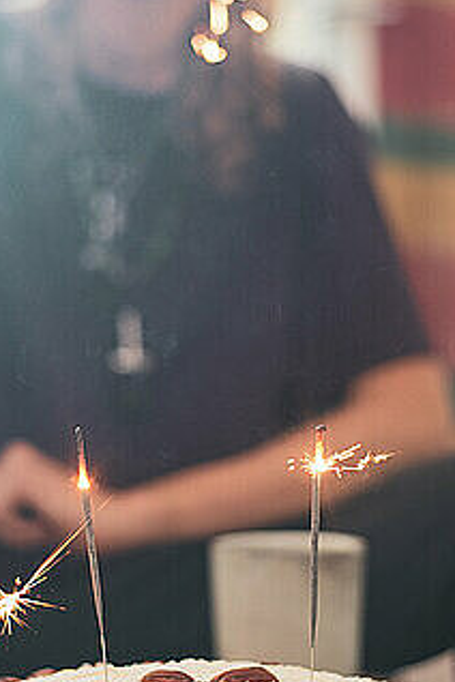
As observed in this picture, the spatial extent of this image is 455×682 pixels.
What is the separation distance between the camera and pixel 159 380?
124 cm

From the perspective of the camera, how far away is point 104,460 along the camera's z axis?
124cm

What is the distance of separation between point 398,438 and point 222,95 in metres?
0.31

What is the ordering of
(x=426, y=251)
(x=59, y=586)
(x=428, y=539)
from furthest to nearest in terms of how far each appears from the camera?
(x=426, y=251) > (x=428, y=539) > (x=59, y=586)

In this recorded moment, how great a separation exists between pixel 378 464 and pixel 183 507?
0.16 meters

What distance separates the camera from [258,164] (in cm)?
132

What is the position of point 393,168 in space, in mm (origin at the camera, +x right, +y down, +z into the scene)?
(203, -210, 1974)

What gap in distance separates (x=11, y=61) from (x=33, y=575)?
440 mm

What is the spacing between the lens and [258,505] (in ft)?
3.94

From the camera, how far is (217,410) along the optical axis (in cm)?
126

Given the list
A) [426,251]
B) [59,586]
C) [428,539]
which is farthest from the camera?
[426,251]

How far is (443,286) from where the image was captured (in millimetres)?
2000

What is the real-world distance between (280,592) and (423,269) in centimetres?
114

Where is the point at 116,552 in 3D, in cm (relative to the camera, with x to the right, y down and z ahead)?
(-8, 15, 118)

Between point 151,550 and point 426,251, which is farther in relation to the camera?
point 426,251

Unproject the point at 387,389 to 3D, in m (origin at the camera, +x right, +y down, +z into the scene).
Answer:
(0.13, 0.04, 1.32)

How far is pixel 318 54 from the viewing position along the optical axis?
1892 millimetres

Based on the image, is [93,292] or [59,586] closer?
[59,586]

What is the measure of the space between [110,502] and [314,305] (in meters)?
0.24

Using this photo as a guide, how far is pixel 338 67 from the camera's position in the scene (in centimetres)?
193

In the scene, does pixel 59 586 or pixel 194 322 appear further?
pixel 194 322

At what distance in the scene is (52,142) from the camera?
1228 millimetres

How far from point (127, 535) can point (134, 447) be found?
0.08 metres
